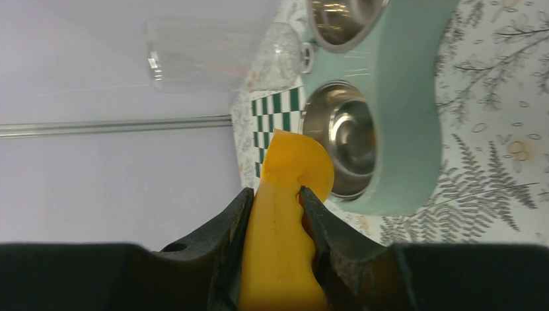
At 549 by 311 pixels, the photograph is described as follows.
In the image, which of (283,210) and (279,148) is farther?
(279,148)

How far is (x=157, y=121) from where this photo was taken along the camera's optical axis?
0.908 meters

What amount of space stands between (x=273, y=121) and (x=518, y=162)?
0.429 m

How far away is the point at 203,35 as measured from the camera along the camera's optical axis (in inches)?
9.98

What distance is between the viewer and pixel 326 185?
0.575ft

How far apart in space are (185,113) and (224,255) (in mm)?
891

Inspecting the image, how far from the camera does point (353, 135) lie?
0.994 ft

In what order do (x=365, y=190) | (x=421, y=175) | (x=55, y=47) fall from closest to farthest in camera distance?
1. (x=421, y=175)
2. (x=365, y=190)
3. (x=55, y=47)

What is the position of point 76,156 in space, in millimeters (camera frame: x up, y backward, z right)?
(-2, -827, -572)

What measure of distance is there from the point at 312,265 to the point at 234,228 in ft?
0.089

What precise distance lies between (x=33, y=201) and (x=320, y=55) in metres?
0.871

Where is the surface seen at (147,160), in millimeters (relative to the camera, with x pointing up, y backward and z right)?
(-14, -888, -393)

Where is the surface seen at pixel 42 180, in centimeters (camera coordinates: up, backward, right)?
(-6.9, -78.5, -63.8)

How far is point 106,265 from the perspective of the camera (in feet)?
0.106

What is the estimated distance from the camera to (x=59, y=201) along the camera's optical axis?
0.785 m

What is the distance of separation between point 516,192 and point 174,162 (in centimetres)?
87.4

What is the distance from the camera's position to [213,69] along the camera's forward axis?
0.278 m

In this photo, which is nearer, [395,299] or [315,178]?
[395,299]

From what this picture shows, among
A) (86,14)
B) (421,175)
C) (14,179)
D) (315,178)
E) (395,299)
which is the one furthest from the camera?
(14,179)

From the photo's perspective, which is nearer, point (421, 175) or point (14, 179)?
point (421, 175)

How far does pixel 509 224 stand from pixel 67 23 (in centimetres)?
64.6

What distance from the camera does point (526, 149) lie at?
0.577ft

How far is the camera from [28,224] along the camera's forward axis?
74.9 cm
